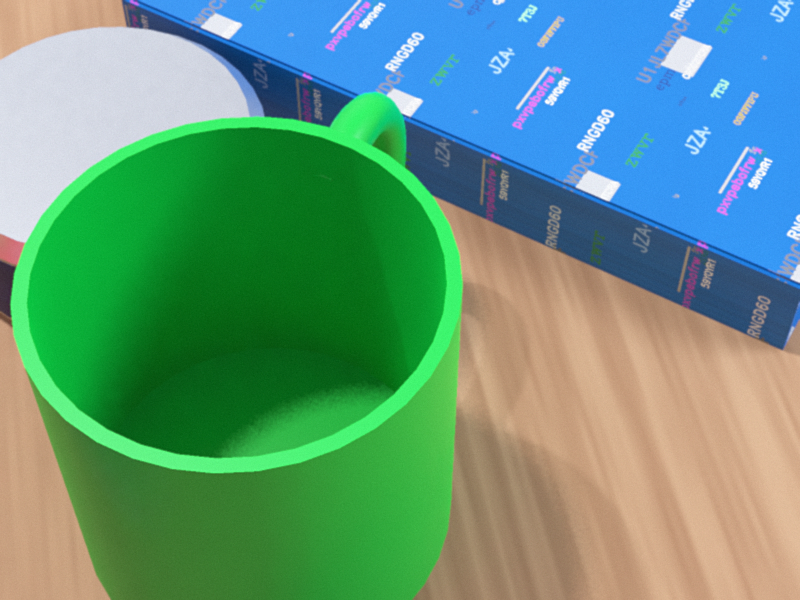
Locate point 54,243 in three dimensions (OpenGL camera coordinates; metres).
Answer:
(-0.069, 0.011, -0.305)

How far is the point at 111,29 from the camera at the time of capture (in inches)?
16.00

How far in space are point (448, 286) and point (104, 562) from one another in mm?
98

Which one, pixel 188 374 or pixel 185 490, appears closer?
pixel 185 490

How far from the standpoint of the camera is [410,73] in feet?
1.342

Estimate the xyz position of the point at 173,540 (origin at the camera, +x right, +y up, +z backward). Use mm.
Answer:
(-43, -46, -291)

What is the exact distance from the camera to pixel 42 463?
0.366 metres

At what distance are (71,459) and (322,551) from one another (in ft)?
0.169

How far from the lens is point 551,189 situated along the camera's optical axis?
38.8 centimetres

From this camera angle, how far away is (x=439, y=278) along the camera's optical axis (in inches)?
12.10

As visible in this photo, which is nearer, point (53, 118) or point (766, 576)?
point (766, 576)

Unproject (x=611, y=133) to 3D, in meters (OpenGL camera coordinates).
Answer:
(0.055, 0.043, -0.396)

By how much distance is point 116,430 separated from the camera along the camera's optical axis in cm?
36.6

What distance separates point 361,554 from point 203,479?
0.050m

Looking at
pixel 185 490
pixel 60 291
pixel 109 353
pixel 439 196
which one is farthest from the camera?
pixel 439 196

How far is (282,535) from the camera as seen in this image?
28.7 cm

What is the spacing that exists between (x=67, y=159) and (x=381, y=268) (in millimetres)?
92

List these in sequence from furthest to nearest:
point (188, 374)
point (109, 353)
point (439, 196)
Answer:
point (439, 196) > point (188, 374) > point (109, 353)

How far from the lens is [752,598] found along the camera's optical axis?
34.4 centimetres

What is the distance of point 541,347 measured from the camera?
38.6cm

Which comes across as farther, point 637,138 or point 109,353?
point 637,138

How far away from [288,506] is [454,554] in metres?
0.081

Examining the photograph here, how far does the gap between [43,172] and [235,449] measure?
8.4 centimetres
